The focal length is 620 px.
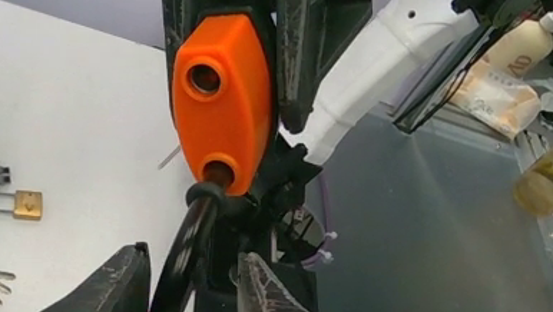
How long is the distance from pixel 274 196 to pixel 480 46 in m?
0.430

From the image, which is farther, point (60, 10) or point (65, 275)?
point (60, 10)

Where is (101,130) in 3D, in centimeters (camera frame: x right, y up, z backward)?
(-20.6, 2.9, -71.0)

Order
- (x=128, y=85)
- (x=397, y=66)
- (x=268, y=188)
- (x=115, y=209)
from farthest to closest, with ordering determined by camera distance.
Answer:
(x=128, y=85) → (x=115, y=209) → (x=268, y=188) → (x=397, y=66)

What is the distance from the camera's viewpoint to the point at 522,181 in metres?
0.961

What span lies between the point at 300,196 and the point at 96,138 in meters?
0.249

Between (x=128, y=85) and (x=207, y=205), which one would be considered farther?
(x=128, y=85)

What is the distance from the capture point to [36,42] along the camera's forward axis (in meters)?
0.759

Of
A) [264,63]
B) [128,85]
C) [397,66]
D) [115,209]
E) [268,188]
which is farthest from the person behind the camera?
[128,85]

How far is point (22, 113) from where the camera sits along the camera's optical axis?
26.75 inches

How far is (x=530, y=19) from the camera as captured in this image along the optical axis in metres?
1.169

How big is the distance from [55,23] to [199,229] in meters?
0.736

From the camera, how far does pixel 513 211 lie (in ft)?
3.077

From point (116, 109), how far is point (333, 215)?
296 millimetres

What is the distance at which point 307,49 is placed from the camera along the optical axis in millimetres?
179

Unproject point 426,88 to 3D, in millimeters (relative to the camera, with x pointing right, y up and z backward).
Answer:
(209, 95, -914)

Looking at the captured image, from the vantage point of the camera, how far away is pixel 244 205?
0.643 meters

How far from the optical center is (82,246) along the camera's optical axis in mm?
603

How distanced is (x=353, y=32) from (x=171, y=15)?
0.222 feet

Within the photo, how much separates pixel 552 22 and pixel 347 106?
2.381ft

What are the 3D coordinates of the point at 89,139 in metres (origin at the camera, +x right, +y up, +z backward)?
(-0.215, 0.019, -0.695)

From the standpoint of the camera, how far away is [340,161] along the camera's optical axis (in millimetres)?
853
